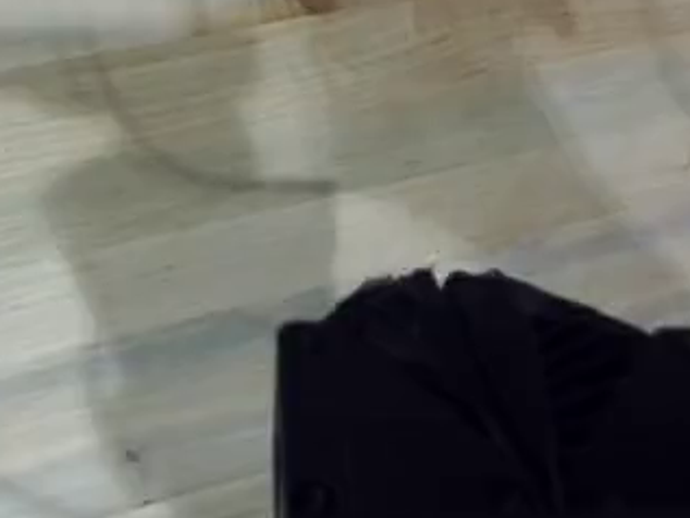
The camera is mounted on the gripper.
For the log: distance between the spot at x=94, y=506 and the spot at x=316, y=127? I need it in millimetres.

They're about 226 mm apart.

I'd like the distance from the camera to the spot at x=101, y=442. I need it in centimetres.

That's 39.7 cm.

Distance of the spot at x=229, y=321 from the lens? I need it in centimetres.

About 40.8 cm.

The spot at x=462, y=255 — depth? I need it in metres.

Approximately 0.444 m.

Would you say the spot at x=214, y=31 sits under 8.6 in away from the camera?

No.

